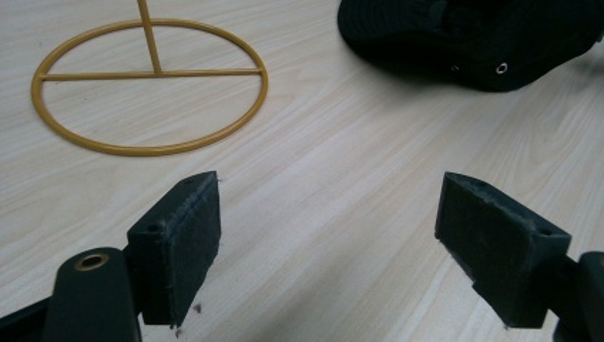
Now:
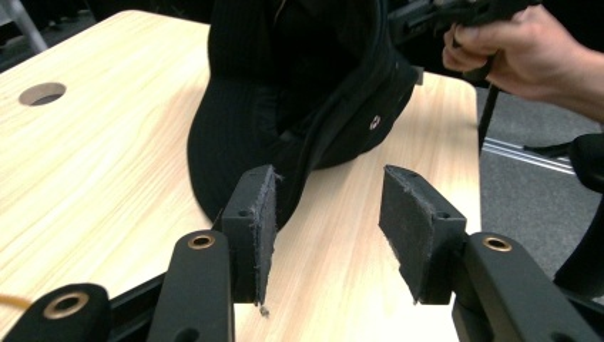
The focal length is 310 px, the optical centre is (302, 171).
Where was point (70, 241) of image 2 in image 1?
[271, 25]
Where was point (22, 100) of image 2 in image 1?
out of view
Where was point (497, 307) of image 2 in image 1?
on the gripper
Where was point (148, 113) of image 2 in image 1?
out of view
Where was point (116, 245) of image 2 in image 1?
[305, 40]
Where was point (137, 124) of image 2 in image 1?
out of view
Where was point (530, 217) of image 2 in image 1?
out of view
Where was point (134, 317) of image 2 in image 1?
on the gripper
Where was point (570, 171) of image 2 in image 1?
out of view
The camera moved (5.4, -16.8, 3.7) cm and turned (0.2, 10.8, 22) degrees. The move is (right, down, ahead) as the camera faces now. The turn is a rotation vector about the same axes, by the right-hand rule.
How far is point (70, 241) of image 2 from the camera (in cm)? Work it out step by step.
In image 1: (271, 25)
Lens distortion: small
Corrected for the turn = (271, 25) rotated by (-0.2, -10.8, -22) degrees = (155, 53)
Parallax in y = 53 - 241 = -188 px
Pixels from centre = 53 - 171 = -118 px
Depth = (focal length * move down - pixels from centre * move ahead) / parallax = (310 * (-16.8) - (-118) * 3.7) / (-188) = (-5208 - (-436.6)) / (-188) = -4771.4 / (-188) = 25.4 cm
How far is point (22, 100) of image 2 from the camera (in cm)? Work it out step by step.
In image 1: out of view, so can't triangulate
Estimated depth ≈ 36.6 cm
